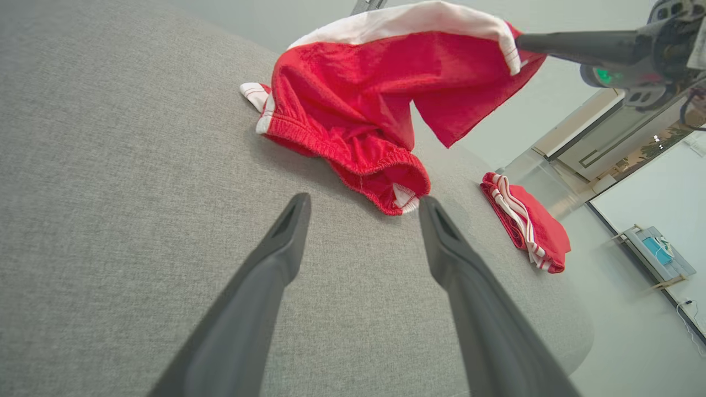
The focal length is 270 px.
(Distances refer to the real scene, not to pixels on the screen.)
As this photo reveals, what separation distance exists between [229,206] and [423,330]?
0.190m

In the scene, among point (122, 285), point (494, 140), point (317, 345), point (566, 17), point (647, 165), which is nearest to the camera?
point (122, 285)

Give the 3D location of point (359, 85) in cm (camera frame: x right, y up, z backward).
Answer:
(0.6, 9.5, -24.3)

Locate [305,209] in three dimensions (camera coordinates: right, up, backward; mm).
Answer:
(-17, -7, -97)

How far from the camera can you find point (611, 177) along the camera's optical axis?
3.436 metres

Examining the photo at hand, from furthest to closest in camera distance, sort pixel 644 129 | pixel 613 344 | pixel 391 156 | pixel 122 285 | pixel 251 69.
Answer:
pixel 644 129 > pixel 613 344 > pixel 251 69 > pixel 391 156 > pixel 122 285

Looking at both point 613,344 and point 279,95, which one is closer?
point 279,95

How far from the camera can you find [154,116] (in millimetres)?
200

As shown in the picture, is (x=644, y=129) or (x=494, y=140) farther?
(x=644, y=129)

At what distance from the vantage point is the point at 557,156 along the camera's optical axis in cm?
349.4

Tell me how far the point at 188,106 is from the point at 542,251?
0.485m

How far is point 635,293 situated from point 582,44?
110.25 inches

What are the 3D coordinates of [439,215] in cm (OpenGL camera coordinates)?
(2.9, -0.9, -9.1)

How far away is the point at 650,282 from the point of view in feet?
7.526

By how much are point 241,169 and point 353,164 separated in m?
0.094

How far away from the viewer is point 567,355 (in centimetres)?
36.1

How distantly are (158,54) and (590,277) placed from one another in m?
2.303

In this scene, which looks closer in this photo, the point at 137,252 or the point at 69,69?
the point at 137,252

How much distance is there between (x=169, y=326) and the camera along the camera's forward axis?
0.139 m

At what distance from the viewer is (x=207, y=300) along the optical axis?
0.154 metres

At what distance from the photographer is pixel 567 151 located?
3.432 meters

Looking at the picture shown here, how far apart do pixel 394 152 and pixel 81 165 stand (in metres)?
0.222

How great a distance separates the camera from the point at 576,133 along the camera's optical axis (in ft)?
10.605
